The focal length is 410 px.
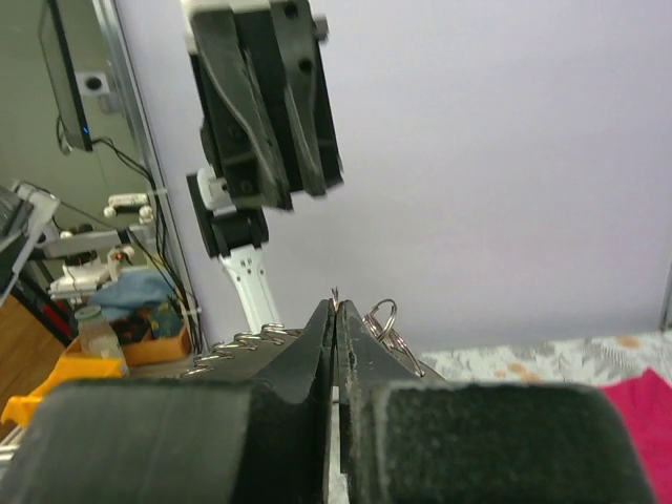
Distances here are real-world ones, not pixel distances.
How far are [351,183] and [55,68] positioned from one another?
521 millimetres

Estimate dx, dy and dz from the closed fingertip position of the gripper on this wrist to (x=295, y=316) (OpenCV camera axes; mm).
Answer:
(-96, 112, 750)

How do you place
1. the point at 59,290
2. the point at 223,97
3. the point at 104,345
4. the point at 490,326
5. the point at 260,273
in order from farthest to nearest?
1. the point at 59,290
2. the point at 490,326
3. the point at 104,345
4. the point at 260,273
5. the point at 223,97

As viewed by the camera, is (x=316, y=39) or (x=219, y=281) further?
(x=219, y=281)

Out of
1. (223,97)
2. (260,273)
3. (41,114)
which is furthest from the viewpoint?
(41,114)

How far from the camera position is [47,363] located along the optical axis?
2127mm

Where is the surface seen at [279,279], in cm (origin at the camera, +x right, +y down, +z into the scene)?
(-12.6, 4.9, 86.7)

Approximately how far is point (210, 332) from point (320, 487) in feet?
2.949

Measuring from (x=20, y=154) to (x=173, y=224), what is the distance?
2.603m

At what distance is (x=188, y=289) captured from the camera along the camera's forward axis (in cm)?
86.0

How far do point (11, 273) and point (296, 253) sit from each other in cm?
46.5

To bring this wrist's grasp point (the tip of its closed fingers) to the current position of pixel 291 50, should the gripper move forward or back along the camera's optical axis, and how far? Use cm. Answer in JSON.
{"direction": "forward", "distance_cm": 5.7}

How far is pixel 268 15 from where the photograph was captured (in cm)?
21.5

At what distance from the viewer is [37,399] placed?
71.9 cm

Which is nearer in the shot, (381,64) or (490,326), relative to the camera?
(381,64)

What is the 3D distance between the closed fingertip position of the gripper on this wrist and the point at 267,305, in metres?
0.445

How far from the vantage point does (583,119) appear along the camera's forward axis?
733 mm

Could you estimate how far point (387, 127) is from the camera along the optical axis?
29.46 inches

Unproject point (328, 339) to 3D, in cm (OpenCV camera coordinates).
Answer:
(-0.3, 2.1, 10.4)

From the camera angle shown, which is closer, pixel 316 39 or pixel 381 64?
pixel 316 39

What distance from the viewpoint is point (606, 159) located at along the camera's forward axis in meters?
0.758

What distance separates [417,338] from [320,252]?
29.1 centimetres

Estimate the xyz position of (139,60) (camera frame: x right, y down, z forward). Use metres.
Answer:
(-0.351, -0.344, 0.711)

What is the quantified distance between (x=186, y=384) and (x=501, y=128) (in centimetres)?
80.9

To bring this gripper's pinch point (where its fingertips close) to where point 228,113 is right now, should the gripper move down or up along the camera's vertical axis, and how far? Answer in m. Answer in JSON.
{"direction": "up", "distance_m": 0.095}

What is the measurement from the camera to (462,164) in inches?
30.28

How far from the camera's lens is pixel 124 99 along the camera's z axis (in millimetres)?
723
